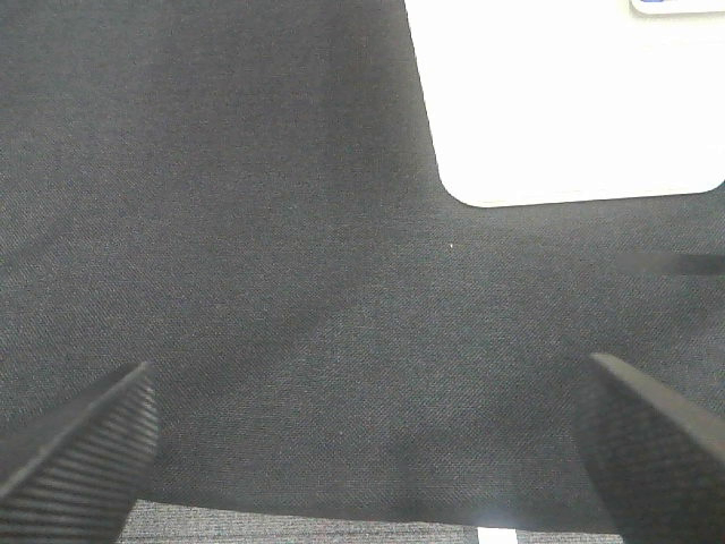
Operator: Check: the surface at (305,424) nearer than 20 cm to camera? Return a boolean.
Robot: false
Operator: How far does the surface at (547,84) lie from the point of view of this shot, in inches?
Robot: 16.2 in, roughly.
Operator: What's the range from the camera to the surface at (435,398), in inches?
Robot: 13.0 in, roughly.
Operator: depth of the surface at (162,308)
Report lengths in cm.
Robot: I'd say 36.2 cm.
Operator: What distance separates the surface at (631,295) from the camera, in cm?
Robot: It's about 36.2 cm away.
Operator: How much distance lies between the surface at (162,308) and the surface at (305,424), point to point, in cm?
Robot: About 12.0 cm apart.
